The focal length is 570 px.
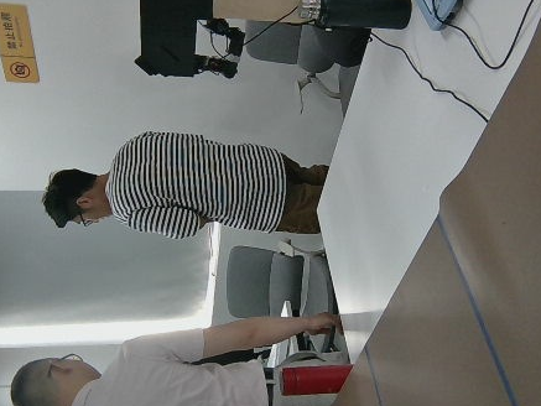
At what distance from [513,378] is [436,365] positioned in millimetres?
192

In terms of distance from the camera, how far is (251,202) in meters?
2.168

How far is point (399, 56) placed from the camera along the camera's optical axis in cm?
123.5

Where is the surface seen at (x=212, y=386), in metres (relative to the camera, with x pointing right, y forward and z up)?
(-0.169, 1.657, -0.535)

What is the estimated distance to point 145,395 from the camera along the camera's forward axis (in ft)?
5.347

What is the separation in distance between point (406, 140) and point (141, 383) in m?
1.026

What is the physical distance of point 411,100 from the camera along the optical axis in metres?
1.173

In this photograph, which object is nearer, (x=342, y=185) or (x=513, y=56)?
(x=513, y=56)

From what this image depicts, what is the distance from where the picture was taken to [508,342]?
66.9 centimetres

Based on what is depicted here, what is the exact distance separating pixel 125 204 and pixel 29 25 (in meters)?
1.110

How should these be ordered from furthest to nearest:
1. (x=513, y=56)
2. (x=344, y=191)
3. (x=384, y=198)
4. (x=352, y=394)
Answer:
(x=344, y=191) > (x=384, y=198) > (x=352, y=394) > (x=513, y=56)

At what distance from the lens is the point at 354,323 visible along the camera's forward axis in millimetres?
1509

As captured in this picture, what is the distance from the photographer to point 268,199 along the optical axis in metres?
2.171

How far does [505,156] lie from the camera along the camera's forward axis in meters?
0.676

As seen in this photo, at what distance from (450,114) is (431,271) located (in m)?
0.313

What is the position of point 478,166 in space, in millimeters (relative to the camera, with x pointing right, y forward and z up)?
(266, 733, 47)

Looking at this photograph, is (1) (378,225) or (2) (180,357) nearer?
(1) (378,225)

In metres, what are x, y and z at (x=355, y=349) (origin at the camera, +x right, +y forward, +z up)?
(0.224, 1.493, -0.385)

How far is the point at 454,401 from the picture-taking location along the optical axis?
789 millimetres

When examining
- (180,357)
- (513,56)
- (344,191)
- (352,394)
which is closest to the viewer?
(513,56)

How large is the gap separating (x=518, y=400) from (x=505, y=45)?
50.8 centimetres

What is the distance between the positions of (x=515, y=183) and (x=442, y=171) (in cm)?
38.8

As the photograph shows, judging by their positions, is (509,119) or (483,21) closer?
(509,119)
